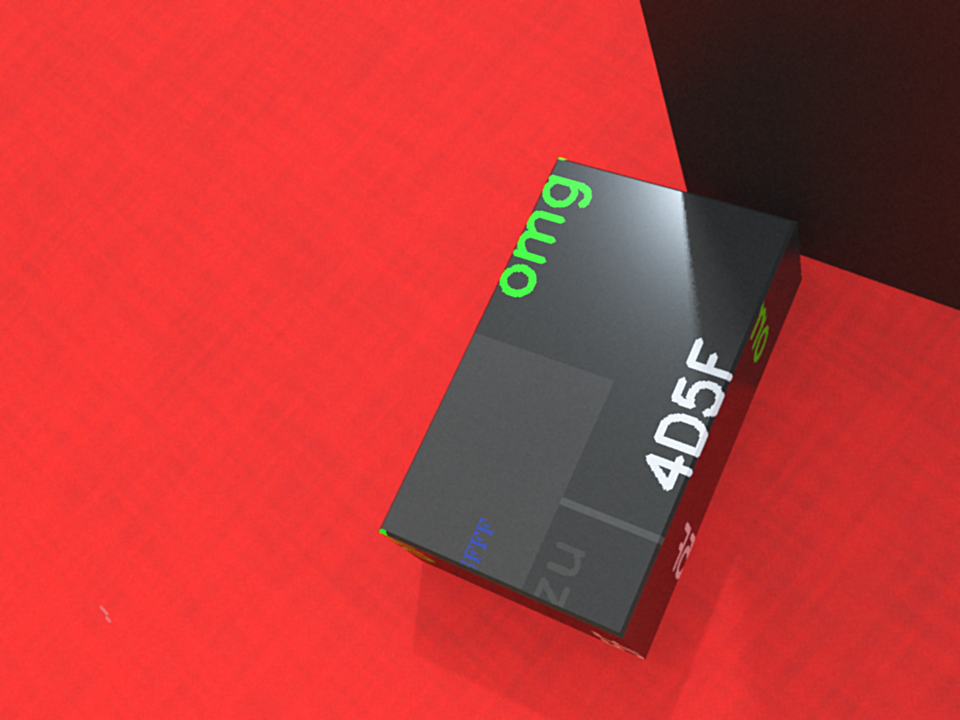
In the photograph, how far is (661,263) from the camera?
25.6 cm

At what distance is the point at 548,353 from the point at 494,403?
1.6cm

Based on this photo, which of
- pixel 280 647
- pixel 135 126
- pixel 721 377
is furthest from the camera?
pixel 135 126

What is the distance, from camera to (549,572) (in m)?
0.238

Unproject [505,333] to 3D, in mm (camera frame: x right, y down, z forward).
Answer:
(6, -6, 260)

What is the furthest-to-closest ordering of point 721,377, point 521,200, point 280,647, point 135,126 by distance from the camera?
point 135,126, point 521,200, point 280,647, point 721,377

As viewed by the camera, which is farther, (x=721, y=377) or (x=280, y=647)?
(x=280, y=647)

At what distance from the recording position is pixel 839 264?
0.901ft

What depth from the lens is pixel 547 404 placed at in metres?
0.251

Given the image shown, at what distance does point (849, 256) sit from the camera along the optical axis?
268 mm

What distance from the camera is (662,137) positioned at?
303mm

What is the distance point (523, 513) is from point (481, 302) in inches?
2.87

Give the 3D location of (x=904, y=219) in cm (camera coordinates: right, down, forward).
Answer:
(8.6, -2.9, 24.1)

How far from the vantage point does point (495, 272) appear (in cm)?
30.2

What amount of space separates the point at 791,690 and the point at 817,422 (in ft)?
0.193

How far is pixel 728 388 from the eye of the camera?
0.243 m

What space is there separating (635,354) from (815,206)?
0.051 metres

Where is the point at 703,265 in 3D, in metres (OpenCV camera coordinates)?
(0.048, -0.020, 0.253)

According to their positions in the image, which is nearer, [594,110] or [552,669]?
[552,669]

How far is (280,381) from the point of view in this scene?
308 millimetres

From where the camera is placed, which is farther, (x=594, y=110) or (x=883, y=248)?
(x=594, y=110)

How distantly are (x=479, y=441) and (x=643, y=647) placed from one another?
0.055 m

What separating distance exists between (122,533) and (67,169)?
119 millimetres
